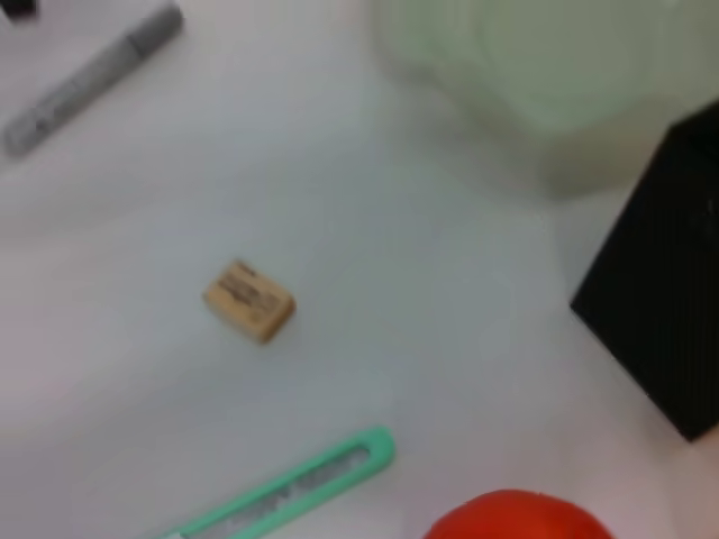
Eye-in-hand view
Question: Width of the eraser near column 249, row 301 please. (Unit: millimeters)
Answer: ~34 mm

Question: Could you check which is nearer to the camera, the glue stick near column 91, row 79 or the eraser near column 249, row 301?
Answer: the eraser

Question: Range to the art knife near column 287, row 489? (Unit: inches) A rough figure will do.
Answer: ~10 in

